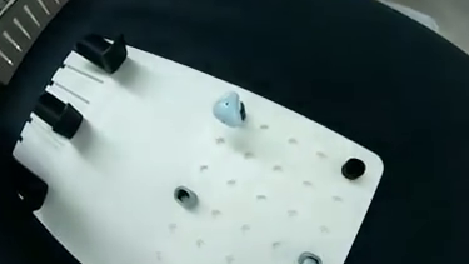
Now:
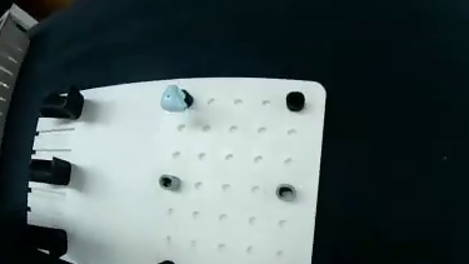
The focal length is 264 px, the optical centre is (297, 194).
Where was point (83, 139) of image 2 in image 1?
[108, 98]
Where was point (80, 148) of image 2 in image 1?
[101, 106]
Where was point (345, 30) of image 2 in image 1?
[421, 113]
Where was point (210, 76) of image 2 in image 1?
[272, 100]
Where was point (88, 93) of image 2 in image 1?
[134, 52]
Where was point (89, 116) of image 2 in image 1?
[124, 78]
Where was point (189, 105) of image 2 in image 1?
[242, 122]
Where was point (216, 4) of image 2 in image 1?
[306, 26]
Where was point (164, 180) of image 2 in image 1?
[180, 192]
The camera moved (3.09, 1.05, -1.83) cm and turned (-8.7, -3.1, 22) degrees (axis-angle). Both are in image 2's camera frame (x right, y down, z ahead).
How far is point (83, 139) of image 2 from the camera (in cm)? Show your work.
Same point in image 1: (108, 98)
Lens distortion: too large to triangulate
Depth ≈ 17.3 cm
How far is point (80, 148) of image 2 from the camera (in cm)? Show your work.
Same point in image 1: (101, 106)
Lens distortion: too large to triangulate
Depth ≈ 17.2 cm
